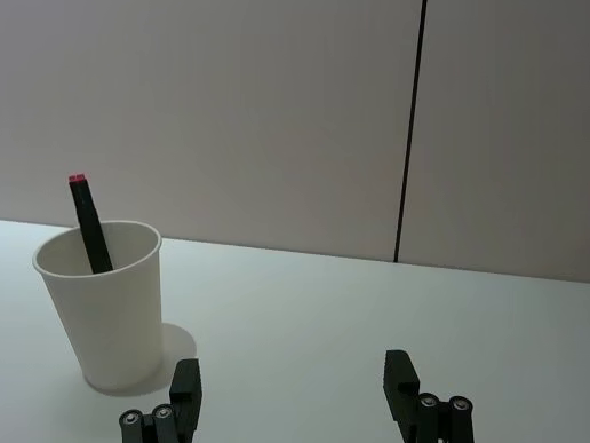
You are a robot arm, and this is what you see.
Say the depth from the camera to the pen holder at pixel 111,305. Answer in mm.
~302 millimetres
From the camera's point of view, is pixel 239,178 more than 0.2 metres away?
yes
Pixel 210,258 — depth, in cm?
~53.6 centimetres
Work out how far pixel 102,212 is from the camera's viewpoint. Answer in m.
~0.594 metres
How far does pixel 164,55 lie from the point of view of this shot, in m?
~0.485 metres
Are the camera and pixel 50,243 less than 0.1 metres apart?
no
